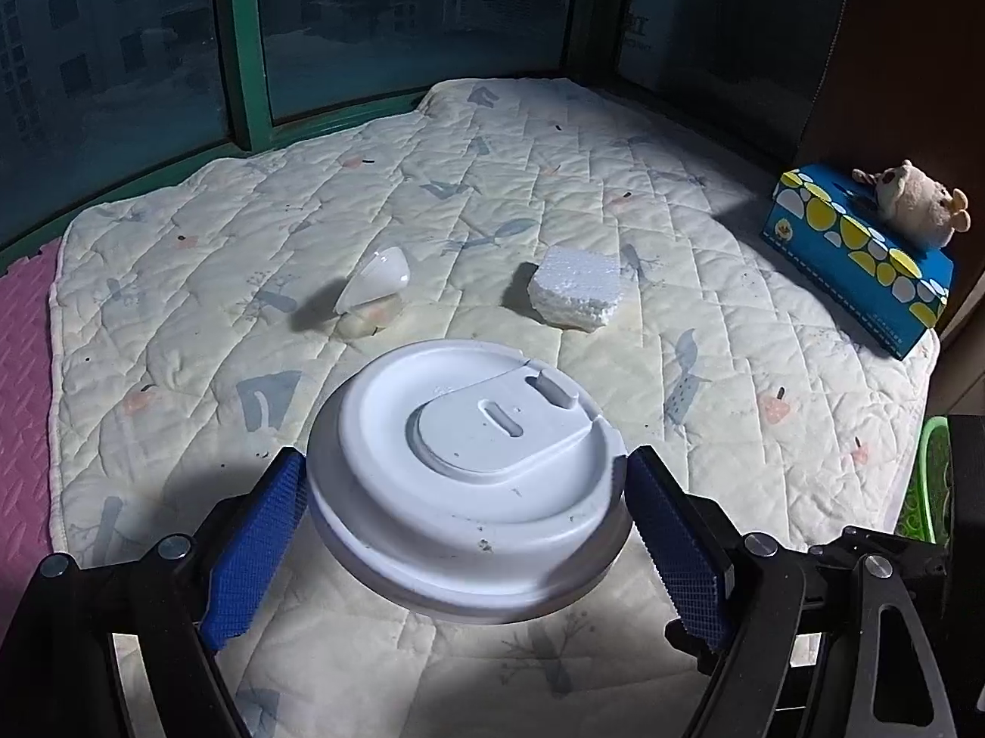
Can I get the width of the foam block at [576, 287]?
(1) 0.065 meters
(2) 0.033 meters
1
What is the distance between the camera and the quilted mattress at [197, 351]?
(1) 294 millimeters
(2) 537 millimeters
1
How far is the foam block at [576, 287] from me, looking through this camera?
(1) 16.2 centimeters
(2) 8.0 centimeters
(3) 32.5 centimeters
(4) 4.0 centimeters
3
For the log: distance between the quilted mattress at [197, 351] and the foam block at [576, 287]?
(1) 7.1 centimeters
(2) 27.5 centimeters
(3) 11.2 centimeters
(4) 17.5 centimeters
2
